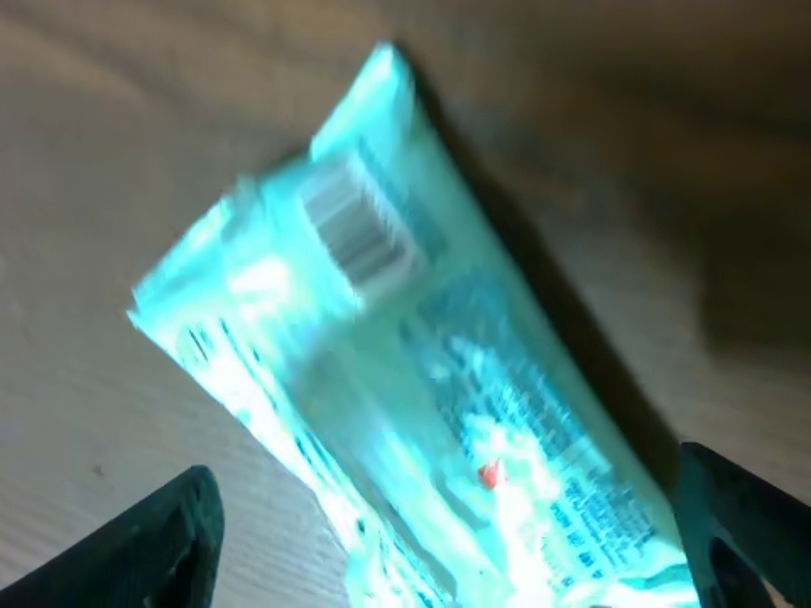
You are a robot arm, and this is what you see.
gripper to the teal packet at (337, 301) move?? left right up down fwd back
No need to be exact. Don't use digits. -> left by eighteen millimetres, up by twenty-six millimetres and forward by twenty-six millimetres
